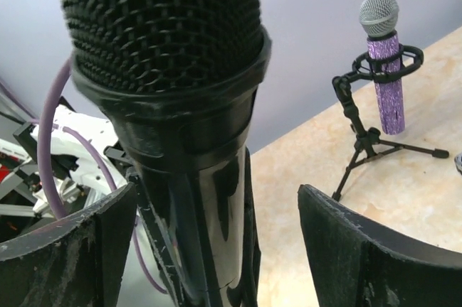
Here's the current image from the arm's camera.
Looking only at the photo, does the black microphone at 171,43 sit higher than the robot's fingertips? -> yes
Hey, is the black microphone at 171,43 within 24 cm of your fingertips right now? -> yes
